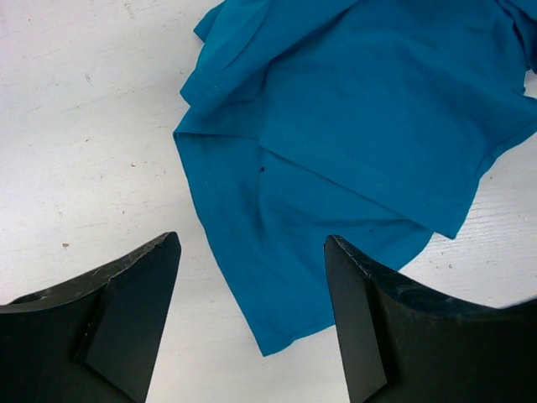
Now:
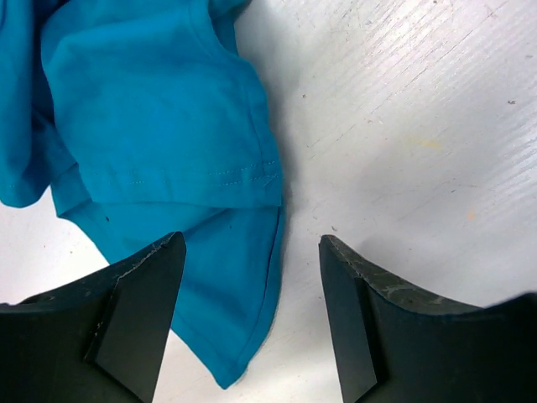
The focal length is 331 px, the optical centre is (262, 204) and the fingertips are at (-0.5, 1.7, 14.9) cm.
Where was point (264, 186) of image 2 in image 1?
[449, 222]
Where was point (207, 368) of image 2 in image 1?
[252, 330]
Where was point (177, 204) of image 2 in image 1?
[358, 195]
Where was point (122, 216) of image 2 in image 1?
[283, 175]
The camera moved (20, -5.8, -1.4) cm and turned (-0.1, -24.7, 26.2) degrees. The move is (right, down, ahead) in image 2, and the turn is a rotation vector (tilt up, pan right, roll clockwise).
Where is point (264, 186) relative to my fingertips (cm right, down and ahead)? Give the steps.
Match in image 1: (449, 222)
Lens distortion: small
Without the rotation = (449, 222) rotated by (0.1, 24.7, -26.2) degrees = (694, 62)
Disparity in x = 694 - 264 = 430 px
Pixels from centre = 694 - 262 = 432 px
Depth = (focal length * move right - pixels from centre * move ahead) / disparity = (331 * 20 - 432 * (-1.4)) / 430 = (6620 - (-604.8)) / 430 = 7224.8 / 430 = 16.8 cm
Right of the camera = (x - centre x) * depth / focal length = (264 - 262) * 16.8 / 331 = 0.1 cm
Down from the camera = (y - centre y) * depth / focal length = (186 - 204) * 16.8 / 331 = -0.9 cm
From the fingertips = (right, down, depth) - fingertips = (0.1, -0.9, 16.8) - (-0.5, 1.7, 14.9) = (0.6, -2.6, 1.9) cm
Between the fingers? no
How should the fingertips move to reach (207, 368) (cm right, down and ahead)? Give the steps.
Match in image 1: (252, 330)
Lens distortion: small
Without the rotation = (252, 330) rotated by (0.1, 24.7, -26.2) degrees = (464, 300)
Disparity in x = 464 - 207 = 257 px
Pixels from centre = 464 - 262 = 202 px
Depth = (focal length * move right - pixels from centre * move ahead) / disparity = (331 * 20 - 202 * (-1.4)) / 257 = (6620 - (-282.8)) / 257 = 6902.8 / 257 = 26.9 cm
Right of the camera = (x - centre x) * depth / focal length = (207 - 262) * 26.9 / 331 = -4.5 cm
Down from the camera = (y - centre y) * depth / focal length = (368 - 204) * 26.9 / 331 = 13.3 cm
From the fingertips = (right, down, depth) - fingertips = (-4.5, 13.3, 26.9) - (-0.5, 1.7, 14.9) = (-4.0, 11.6, 12.0) cm
Between the fingers? no
